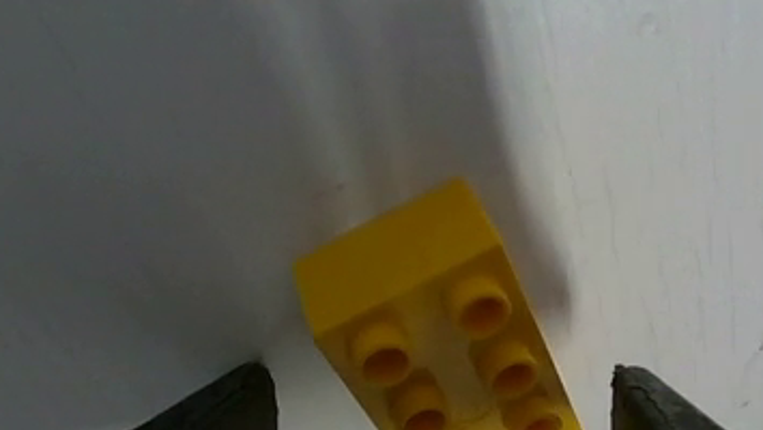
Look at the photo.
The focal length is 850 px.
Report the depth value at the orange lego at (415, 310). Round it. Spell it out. thirteen centimetres
